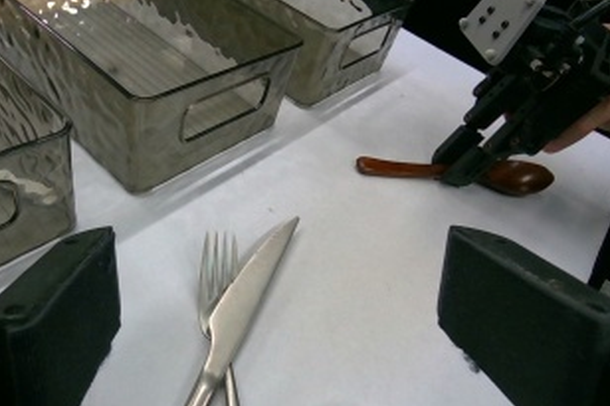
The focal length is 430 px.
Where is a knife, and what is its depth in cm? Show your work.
Position in the image: (232, 315)
Edge pixels: (211, 328), (240, 343)
Size in pixels = sqrt((240 - 211)**2 + (343 - 328)**2) = 33 px
Actual size ~ 1.8 cm
Distance = focal length * actual size / size in pixels = 430 * 1.8 / 33 = 23.5 cm
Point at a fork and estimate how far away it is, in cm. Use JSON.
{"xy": [220, 264], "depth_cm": 26.2}
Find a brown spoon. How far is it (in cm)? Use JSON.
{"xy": [515, 177], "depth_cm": 36.5}
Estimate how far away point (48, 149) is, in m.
0.20
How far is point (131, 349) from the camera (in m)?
0.22
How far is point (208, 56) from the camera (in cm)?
38.8
